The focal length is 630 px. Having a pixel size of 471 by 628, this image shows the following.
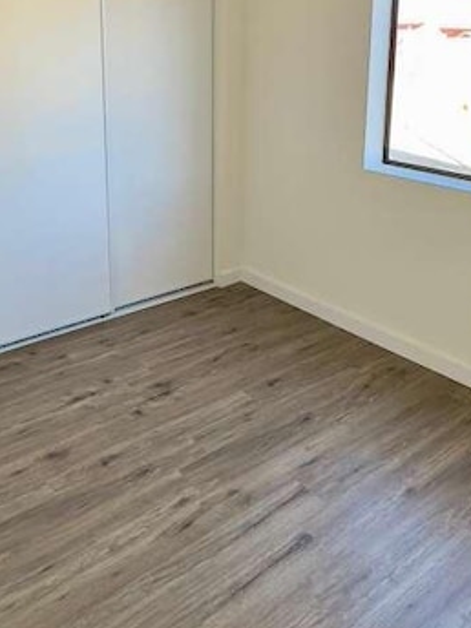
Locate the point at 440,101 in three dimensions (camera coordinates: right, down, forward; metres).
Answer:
(1.04, -1.09, 2.99)

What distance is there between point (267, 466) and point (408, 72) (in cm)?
201

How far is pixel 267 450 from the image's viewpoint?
2.66 metres

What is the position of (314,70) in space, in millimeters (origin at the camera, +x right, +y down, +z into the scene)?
(442, -1368, 3246)

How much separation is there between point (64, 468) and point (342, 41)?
7.77ft

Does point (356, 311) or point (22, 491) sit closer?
point (22, 491)

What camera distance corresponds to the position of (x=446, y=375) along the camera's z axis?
316cm

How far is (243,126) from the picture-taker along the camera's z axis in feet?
12.5

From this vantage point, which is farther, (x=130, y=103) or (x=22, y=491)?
(x=130, y=103)

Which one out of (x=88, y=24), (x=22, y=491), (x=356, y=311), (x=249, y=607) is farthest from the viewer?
(x=356, y=311)

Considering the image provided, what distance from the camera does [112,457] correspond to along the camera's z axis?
2604 millimetres

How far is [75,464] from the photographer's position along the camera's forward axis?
8.43ft

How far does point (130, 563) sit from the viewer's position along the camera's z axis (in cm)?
217

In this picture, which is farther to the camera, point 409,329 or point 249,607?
point 409,329

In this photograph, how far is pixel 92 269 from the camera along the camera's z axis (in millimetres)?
3489

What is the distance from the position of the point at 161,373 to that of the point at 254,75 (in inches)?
72.2

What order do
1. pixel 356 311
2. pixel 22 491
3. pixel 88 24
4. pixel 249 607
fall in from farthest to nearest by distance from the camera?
1. pixel 356 311
2. pixel 88 24
3. pixel 22 491
4. pixel 249 607

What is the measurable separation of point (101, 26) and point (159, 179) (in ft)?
3.09

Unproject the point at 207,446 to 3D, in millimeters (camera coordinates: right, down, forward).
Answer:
(-113, 468, 2668)

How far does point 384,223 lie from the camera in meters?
3.19

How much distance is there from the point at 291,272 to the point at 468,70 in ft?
5.15

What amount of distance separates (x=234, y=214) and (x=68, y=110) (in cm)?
134

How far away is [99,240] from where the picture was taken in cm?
346
